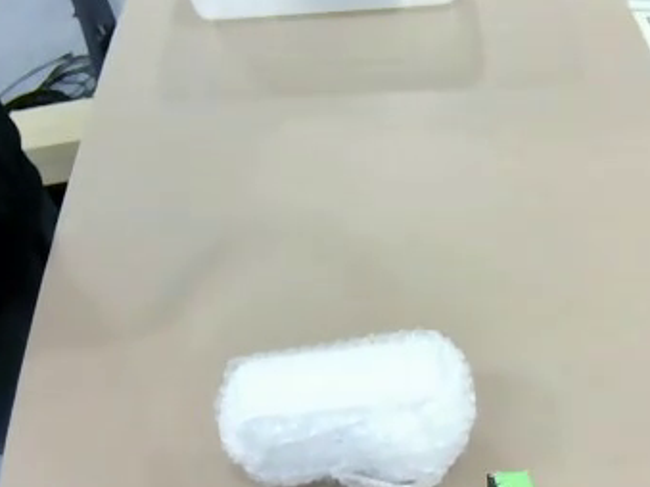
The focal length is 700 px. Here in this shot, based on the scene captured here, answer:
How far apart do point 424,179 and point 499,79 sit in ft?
0.501

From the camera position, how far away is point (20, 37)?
2.324 m

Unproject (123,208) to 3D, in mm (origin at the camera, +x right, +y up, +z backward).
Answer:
(-182, 34, -618)

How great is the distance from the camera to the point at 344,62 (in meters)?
0.700

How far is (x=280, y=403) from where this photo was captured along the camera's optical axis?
0.404m

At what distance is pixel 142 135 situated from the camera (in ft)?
2.200

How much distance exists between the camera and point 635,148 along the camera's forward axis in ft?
1.974

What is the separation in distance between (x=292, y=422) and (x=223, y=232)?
23.2cm

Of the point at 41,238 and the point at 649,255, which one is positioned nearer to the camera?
the point at 649,255

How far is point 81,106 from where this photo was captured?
5.608ft

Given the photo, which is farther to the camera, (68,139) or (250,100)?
(68,139)

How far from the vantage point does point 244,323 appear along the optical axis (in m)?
0.535

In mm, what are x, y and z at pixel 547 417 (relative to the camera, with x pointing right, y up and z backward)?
(159, -120, -467)

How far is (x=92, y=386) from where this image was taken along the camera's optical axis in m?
0.515

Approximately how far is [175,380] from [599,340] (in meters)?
0.323

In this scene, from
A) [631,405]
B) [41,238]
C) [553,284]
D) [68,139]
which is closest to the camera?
[631,405]

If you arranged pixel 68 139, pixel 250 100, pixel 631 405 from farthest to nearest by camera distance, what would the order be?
pixel 68 139, pixel 250 100, pixel 631 405

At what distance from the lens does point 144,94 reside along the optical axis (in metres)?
0.706

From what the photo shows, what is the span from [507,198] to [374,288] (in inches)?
5.64

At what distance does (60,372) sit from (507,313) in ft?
1.165

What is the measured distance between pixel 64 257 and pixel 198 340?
16.0 cm

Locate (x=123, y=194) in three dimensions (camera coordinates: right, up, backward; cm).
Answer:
(-18.5, 4.7, -62.8)

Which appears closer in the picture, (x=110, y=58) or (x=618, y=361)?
(x=618, y=361)
